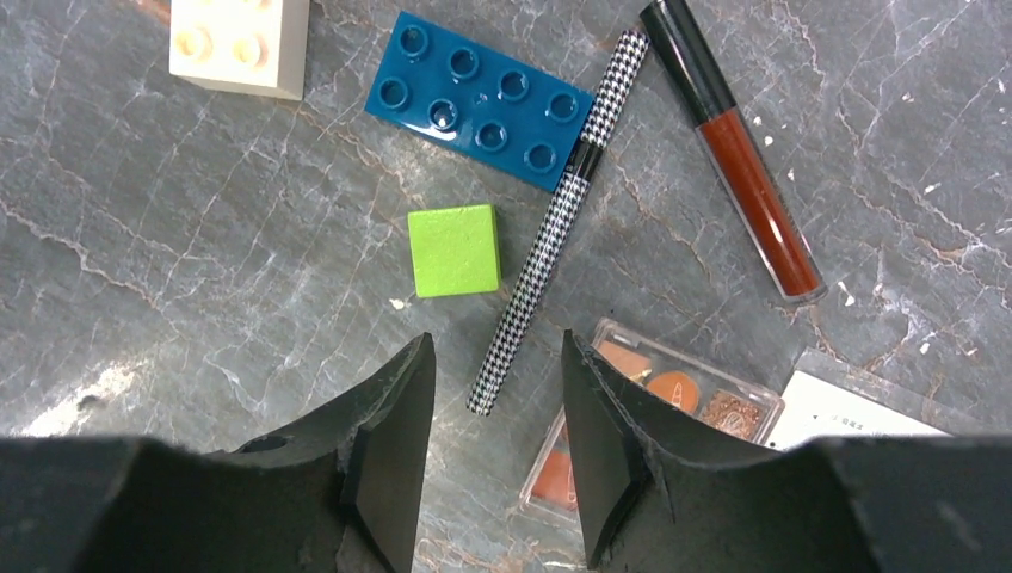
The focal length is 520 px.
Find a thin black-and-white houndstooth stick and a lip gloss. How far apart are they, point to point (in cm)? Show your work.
Thin black-and-white houndstooth stick: at (630, 48), depth ≈ 15.8 cm
Lip gloss: at (679, 47), depth ≈ 15.1 cm
Offset across the image ≈ 1.3 cm
Depth offset = 15.8 - 15.1 = 0.7 cm
Total distance = √(offset across the image² + depth offset²) = √(1.3² + 0.7²) = 1.5 cm
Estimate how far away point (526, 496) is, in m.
0.18
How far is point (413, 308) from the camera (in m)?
0.17
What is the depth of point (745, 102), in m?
0.16
